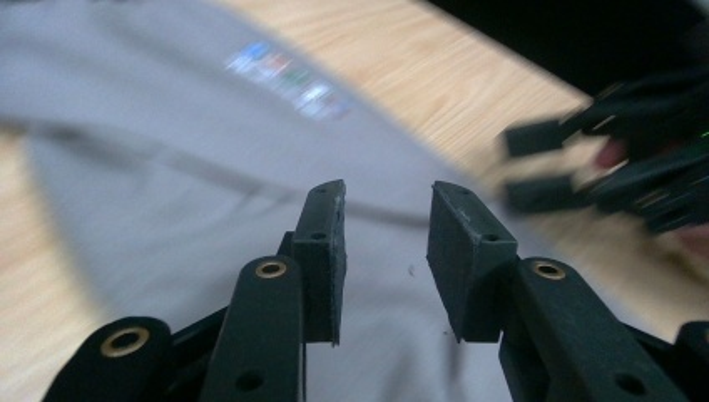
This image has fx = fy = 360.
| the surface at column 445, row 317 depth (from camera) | 19 cm |
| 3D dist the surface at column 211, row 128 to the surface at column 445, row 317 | 19 cm |
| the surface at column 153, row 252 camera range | 19 cm |
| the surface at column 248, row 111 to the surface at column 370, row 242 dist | 14 cm |
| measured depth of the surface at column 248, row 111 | 27 cm |
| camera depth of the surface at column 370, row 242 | 22 cm |
